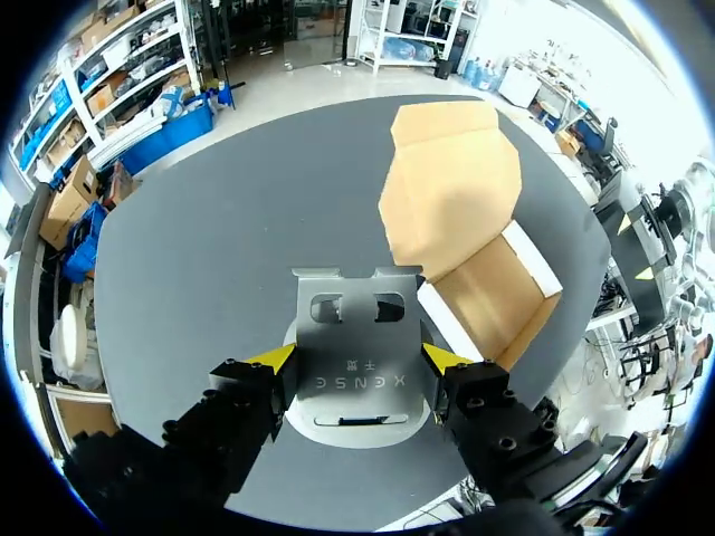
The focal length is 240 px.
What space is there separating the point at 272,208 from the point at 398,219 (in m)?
0.197

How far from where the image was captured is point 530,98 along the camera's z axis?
7.720 feet

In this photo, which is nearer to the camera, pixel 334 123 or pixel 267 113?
pixel 334 123

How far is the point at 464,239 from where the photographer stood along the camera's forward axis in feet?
0.864

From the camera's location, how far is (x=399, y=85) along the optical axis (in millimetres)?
2116

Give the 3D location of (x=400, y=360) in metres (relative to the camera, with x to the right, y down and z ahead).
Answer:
(0.019, 0.046, 0.103)

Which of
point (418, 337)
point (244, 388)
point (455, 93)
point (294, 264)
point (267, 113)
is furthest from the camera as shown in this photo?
point (455, 93)

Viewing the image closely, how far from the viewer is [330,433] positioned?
92 mm

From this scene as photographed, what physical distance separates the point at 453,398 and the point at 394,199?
0.538 feet

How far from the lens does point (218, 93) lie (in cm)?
151.9

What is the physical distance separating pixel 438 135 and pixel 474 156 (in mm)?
66

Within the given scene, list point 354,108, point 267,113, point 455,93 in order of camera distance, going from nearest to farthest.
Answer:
point 354,108 < point 267,113 < point 455,93

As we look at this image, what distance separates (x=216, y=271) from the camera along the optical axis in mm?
266

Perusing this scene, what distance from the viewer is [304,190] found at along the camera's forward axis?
33.2 centimetres

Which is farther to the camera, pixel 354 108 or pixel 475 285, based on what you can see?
pixel 354 108

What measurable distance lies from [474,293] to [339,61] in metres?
3.535

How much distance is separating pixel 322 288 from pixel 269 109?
222.1 cm

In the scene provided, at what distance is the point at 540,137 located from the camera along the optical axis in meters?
2.127

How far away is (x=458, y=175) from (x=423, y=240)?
8.6 centimetres

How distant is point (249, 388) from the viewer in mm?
65

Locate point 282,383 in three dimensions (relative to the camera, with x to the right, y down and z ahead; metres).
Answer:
(-0.031, 0.048, 0.081)

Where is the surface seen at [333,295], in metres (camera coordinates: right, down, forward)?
(-0.012, 0.015, 0.102)

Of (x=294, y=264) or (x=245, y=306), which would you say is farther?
(x=294, y=264)
